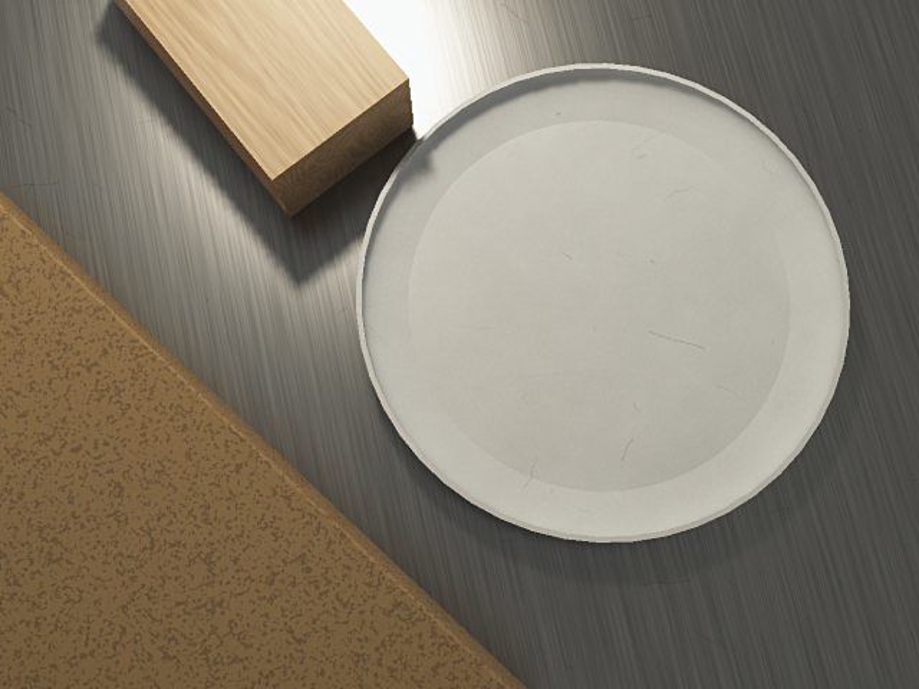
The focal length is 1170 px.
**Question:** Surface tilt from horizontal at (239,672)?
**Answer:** about 0°

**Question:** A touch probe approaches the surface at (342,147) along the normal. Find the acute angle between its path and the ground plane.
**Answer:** about 0°

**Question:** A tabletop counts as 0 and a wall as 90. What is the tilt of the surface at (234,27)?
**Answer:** about 0°

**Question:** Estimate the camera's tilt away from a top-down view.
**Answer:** about 12°

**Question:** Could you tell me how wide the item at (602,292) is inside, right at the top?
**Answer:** about 15 cm

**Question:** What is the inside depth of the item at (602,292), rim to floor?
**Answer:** about 1 cm

